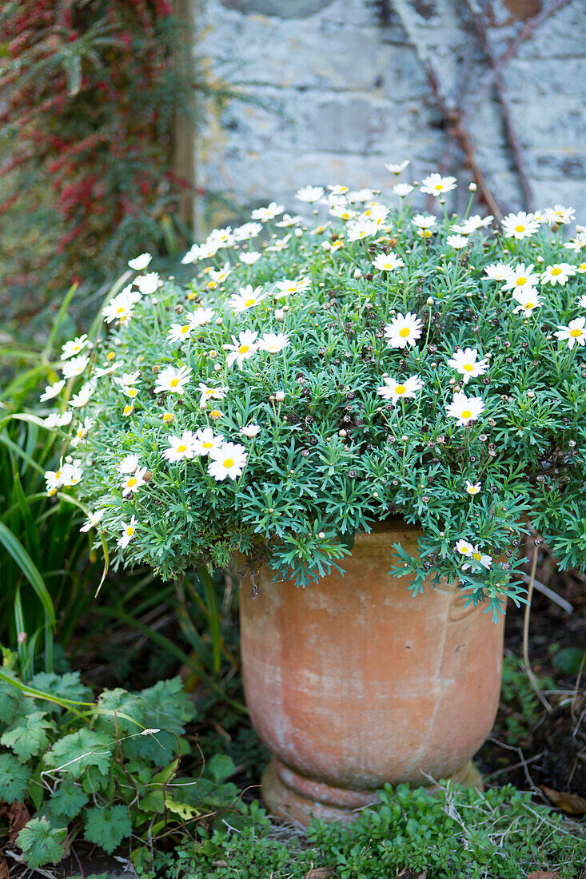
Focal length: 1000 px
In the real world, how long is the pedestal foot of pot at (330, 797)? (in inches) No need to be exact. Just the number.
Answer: 10
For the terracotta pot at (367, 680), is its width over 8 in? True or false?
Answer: true
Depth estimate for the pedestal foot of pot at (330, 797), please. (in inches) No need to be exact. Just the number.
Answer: 43
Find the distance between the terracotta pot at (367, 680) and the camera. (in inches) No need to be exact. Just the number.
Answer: 41
